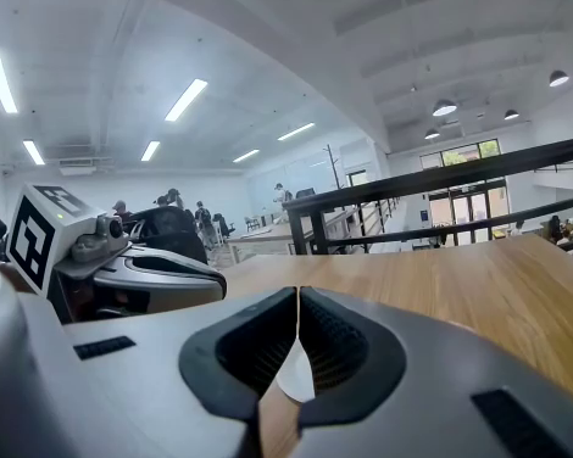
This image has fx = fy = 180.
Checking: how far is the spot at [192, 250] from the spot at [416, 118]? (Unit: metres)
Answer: 8.16
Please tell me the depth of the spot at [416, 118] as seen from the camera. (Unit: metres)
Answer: 5.28
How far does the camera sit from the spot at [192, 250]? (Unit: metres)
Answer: 0.77
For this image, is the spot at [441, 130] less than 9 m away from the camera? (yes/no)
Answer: yes
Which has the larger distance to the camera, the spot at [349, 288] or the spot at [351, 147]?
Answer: spot at [351, 147]
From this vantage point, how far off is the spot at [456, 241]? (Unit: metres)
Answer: 5.84
